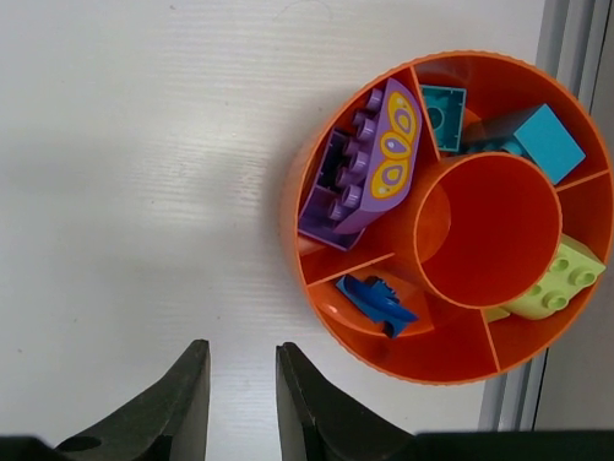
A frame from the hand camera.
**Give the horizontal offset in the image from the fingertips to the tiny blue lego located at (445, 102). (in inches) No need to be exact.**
right by 4 inches

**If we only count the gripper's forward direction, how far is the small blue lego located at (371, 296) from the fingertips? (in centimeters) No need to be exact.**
9 centimeters

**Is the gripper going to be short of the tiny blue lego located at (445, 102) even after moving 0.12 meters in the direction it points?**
yes

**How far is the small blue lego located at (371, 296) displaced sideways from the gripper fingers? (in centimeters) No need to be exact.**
right by 7 centimeters

